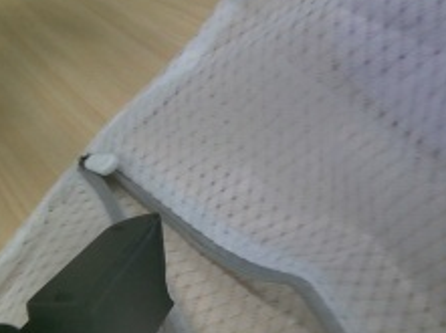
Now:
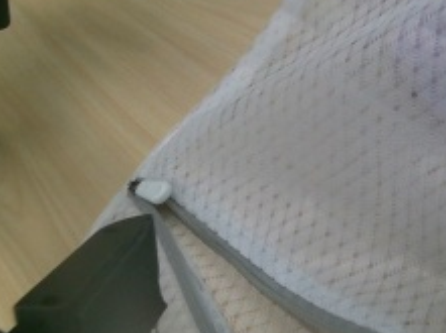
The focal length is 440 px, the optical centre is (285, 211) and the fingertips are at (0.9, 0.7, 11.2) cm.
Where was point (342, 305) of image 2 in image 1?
[270, 257]
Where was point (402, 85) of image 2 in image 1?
[324, 59]
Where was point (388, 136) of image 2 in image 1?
[313, 106]
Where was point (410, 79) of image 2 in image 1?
[331, 54]
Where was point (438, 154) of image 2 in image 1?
[357, 120]
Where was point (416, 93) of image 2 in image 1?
[336, 66]
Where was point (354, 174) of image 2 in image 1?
[285, 143]
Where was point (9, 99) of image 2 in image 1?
out of view
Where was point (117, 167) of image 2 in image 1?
[69, 145]
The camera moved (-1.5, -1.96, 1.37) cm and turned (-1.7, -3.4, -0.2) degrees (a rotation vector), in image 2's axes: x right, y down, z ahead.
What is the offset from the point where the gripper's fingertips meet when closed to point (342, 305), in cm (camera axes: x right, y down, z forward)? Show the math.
In image 1: (270, 257)
Lens distortion: small
With the camera's turn undone = (270, 257) rotated by (1.7, 3.4, 0.2) degrees = (296, 244)
Parallax in y = 244 - 305 = -61 px
Pixels from centre = 244 - 211 = 33 px
Depth = (focal length * move down - pixels from centre * move ahead) / parallax = (440 * (-1.96) - 33 * 1.37) / (-61) = (-862.4 - 45.21) / (-61) = -907.61 / (-61) = 14.9 cm
Right of the camera = (x - centre x) * depth / focal length = (342 - 285) * 14.9 / 440 = 1.9 cm
Down from the camera = (y - centre y) * depth / focal length = (305 - 211) * 14.9 / 440 = 3.2 cm
Offset = (right, down, depth) - fingertips = (1.9, 3.2, 14.9) - (0.9, 0.7, 11.2) = (1.0, 2.5, 3.7) cm
Between the fingers? no
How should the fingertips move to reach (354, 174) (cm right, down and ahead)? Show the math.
In image 1: (285, 143)
Lens distortion: small
With the camera's turn undone = (285, 143) rotated by (1.7, 3.4, 0.2) degrees = (311, 129)
Parallax in y = 129 - 174 = -45 px
Pixels from centre = 129 - 211 = -82 px
Depth = (focal length * move down - pixels from centre * move ahead) / parallax = (440 * (-1.96) - (-82) * 1.37) / (-45) = (-862.4 - (-112.34)) / (-45) = -750.06 / (-45) = 16.7 cm
Right of the camera = (x - centre x) * depth / focal length = (354 - 285) * 16.7 / 440 = 2.6 cm
Down from the camera = (y - centre y) * depth / focal length = (174 - 211) * 16.7 / 440 = -1.4 cm
Offset = (right, down, depth) - fingertips = (2.6, -1.4, 16.7) - (0.9, 0.7, 11.2) = (1.7, -2.1, 5.5) cm
Between the fingers? no
